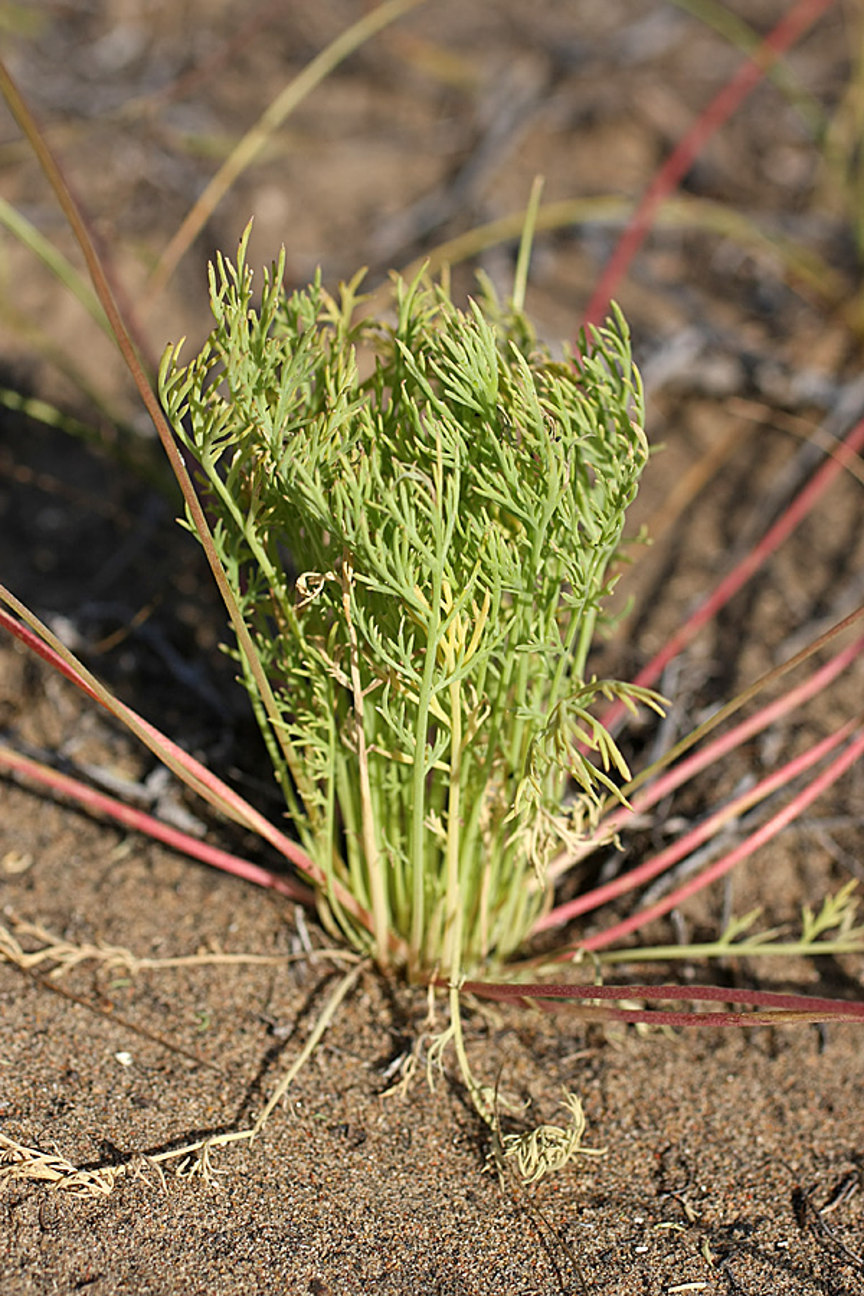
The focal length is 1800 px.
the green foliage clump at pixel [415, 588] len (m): 0.09
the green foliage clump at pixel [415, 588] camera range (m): 0.23
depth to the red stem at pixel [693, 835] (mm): 281
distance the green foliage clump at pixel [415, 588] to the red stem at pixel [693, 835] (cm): 8
